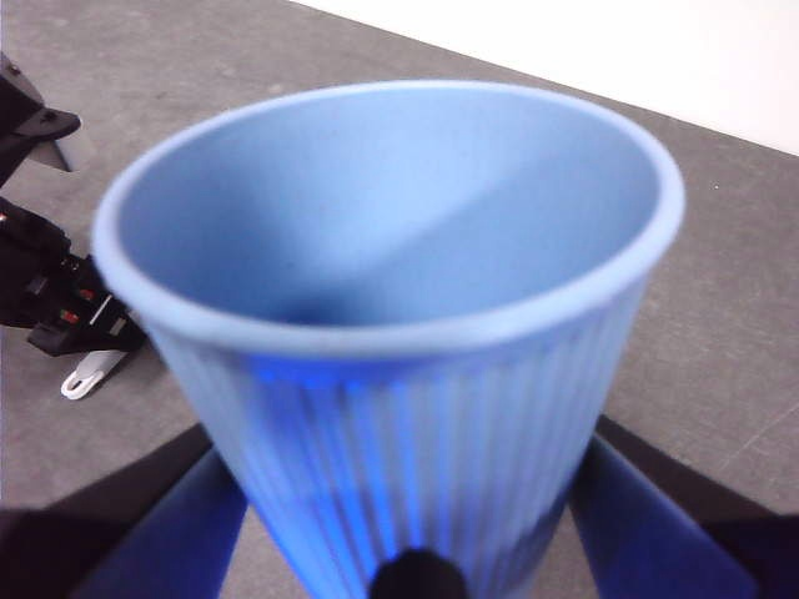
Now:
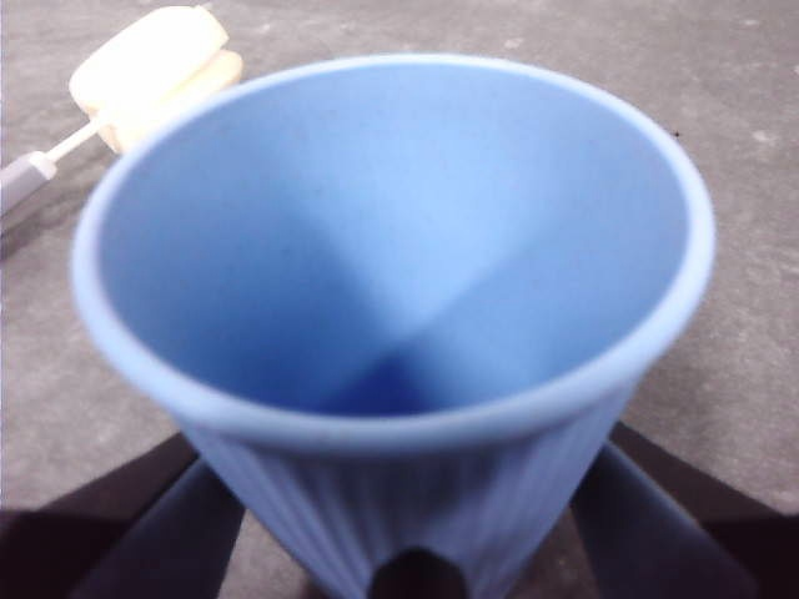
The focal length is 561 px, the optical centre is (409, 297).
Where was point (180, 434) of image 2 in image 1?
on the gripper
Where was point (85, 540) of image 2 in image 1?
on the gripper
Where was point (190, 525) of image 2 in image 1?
on the gripper
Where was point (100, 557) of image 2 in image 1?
on the gripper
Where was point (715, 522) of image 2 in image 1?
on the gripper
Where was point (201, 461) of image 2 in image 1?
on the gripper
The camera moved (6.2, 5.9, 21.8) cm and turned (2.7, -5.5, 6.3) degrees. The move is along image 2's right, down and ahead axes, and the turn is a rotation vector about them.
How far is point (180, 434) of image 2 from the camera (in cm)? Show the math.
Match in image 1: it moves with the camera, so can't triangulate
Depth by eye ≈ 10.6 cm
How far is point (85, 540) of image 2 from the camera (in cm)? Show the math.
Match in image 1: it moves with the camera, so can't triangulate
Depth by eye ≈ 6.8 cm
